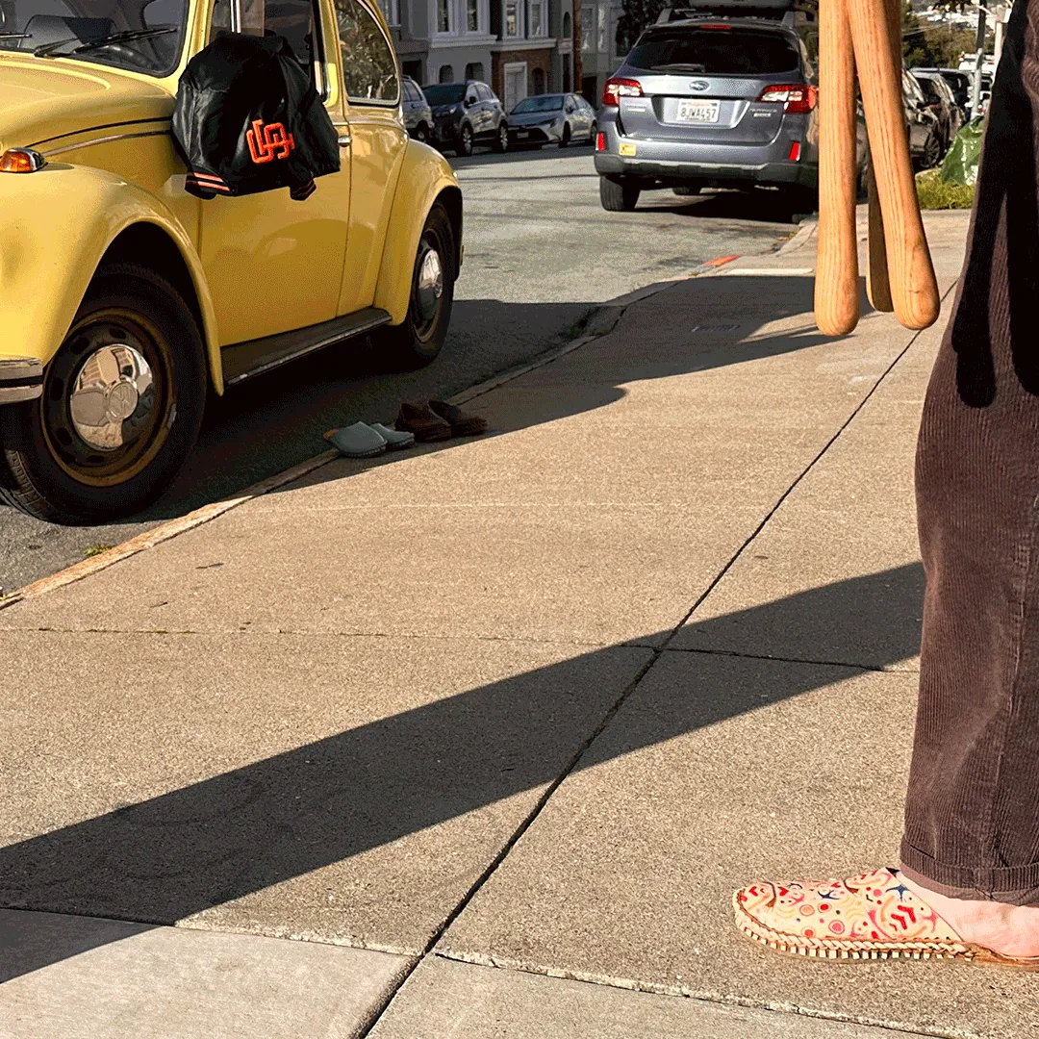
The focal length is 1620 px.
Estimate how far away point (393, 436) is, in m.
6.594
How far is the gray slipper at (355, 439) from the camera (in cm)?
651.6
